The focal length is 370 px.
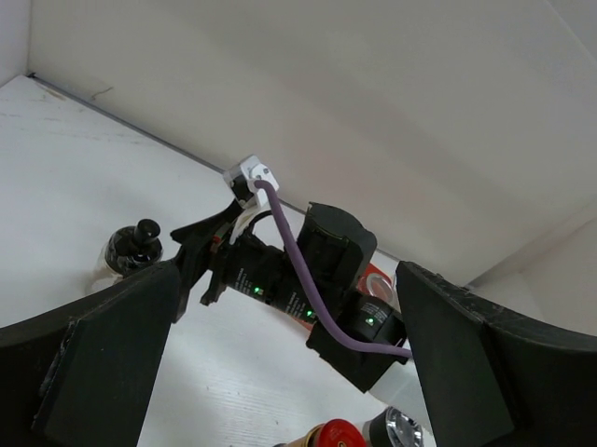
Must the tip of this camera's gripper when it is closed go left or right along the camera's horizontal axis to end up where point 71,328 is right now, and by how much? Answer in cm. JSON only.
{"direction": "left", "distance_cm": 4.5}

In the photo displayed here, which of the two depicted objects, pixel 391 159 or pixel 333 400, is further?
pixel 391 159

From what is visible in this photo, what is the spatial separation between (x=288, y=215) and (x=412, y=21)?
16.50 inches

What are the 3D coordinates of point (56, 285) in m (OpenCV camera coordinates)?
(-0.290, 0.067, 0.429)

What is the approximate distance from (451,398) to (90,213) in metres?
0.538

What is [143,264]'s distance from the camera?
39.5cm

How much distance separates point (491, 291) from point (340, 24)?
2.767 feet

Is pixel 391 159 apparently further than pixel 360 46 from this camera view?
Yes

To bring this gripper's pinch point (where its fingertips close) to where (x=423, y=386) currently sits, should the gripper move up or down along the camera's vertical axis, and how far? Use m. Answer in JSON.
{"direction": "down", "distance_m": 0.036}

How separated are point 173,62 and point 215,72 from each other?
0.228ft

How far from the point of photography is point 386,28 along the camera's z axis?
1.883 ft

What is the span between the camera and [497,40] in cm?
59.0

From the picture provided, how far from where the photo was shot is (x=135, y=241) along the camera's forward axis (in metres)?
0.384

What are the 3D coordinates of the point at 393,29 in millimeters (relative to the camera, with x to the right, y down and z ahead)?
(147, -318, 575)

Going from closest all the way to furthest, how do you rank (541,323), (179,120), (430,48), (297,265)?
(541,323), (297,265), (430,48), (179,120)

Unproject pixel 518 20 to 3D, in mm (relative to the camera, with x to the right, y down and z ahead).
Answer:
(343, -330, 569)

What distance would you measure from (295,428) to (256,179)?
35.9 centimetres

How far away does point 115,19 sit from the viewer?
1.832 feet

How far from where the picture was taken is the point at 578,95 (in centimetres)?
66.0

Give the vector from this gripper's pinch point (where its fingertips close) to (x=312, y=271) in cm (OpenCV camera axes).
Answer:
(1.6, 2.1, 17.4)

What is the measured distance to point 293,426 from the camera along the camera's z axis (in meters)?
0.494

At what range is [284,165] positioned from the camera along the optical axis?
0.755 metres

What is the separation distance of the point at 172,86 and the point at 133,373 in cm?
62.7

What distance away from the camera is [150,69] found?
2.009 ft

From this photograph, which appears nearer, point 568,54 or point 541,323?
point 541,323

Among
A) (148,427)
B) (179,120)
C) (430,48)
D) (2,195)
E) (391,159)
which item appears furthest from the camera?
(391,159)

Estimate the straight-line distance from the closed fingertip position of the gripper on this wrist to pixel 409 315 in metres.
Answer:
0.051
